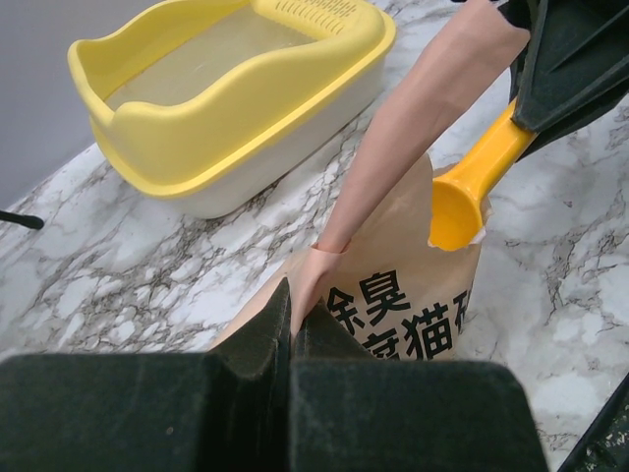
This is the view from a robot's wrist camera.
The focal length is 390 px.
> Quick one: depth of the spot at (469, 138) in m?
0.436
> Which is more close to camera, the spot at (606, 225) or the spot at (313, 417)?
spot at (313, 417)
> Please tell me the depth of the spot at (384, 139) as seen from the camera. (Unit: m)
0.095
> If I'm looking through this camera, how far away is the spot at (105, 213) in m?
0.520
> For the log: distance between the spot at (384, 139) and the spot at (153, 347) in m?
0.375
